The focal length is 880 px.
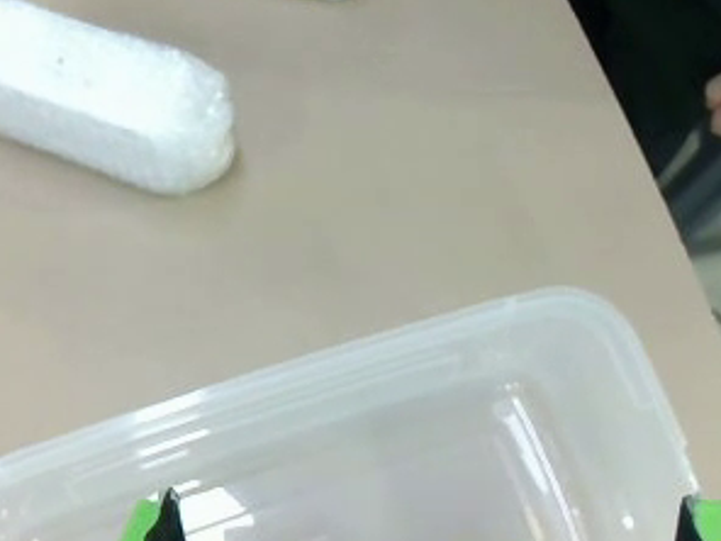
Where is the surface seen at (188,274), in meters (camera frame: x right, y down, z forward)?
(-0.093, 0.002, 0.471)

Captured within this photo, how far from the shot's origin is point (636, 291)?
0.497 metres

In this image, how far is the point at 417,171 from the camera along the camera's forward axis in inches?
19.87

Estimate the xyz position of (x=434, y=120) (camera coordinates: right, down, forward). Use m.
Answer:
(0.044, -0.089, 0.517)

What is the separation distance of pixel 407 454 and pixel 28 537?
0.663 ft

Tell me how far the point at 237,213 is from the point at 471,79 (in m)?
0.166

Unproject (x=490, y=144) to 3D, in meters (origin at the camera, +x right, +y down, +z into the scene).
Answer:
(0.077, -0.074, 0.516)

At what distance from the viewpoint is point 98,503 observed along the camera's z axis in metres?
0.424

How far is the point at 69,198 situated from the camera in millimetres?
477

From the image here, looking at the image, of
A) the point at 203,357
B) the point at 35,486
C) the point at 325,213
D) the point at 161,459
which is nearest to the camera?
the point at 35,486

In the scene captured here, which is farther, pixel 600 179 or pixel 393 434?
pixel 600 179

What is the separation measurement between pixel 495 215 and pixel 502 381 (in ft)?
0.318

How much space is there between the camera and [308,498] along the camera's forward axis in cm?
44.3

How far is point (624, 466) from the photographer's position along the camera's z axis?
0.412 m

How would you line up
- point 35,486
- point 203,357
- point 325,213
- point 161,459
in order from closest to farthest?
point 35,486
point 161,459
point 203,357
point 325,213

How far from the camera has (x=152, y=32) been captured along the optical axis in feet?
1.689

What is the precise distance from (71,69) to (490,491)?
30.6cm

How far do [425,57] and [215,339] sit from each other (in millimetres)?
214

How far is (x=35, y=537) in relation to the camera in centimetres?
41.6

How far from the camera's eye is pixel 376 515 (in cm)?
44.4

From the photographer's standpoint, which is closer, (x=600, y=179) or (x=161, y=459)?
(x=161, y=459)

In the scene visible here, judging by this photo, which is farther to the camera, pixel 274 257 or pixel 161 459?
pixel 274 257

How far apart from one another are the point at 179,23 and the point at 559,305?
292 mm
